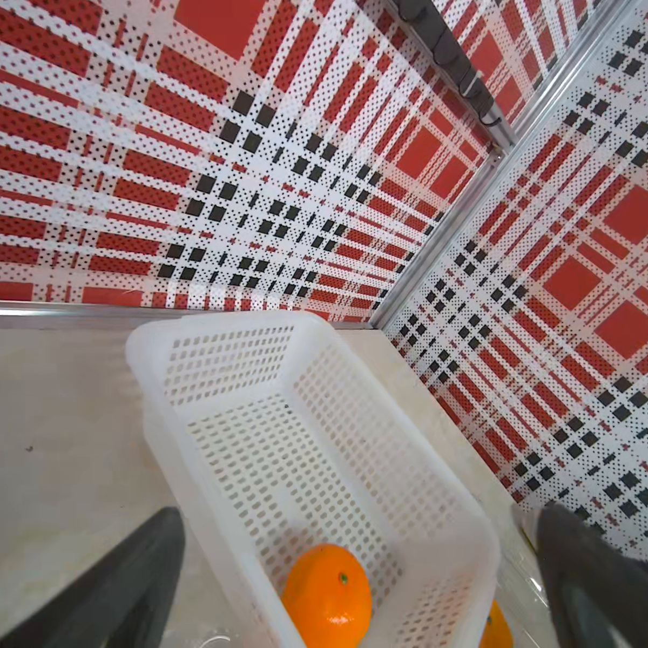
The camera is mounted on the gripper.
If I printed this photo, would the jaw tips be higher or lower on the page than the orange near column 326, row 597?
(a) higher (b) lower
a

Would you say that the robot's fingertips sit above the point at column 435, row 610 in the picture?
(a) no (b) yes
b

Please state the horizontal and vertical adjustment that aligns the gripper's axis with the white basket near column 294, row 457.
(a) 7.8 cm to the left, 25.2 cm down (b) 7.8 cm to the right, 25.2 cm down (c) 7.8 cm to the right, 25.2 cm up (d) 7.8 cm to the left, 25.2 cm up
a

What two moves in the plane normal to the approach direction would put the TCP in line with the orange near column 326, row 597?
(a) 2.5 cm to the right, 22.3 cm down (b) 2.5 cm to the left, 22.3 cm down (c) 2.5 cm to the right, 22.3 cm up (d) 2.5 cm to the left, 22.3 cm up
b

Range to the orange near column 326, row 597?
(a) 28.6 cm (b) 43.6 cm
a

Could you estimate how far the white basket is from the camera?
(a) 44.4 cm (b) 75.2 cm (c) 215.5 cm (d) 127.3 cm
a

